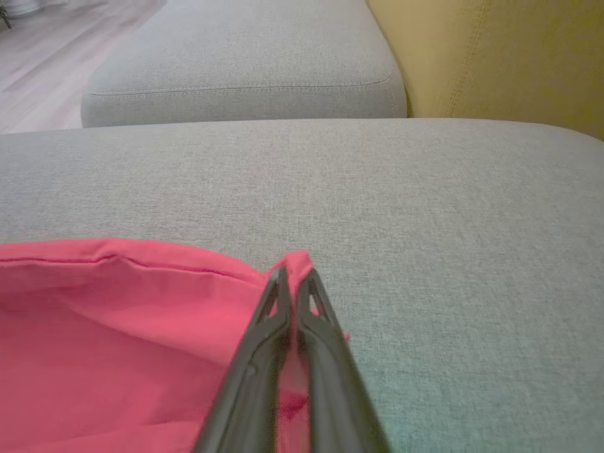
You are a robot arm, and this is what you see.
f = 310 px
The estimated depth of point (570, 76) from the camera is 41.4 cm.
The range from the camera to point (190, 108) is 49.5 cm.
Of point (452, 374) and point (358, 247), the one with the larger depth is point (358, 247).
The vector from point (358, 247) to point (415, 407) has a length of 9.4 cm.
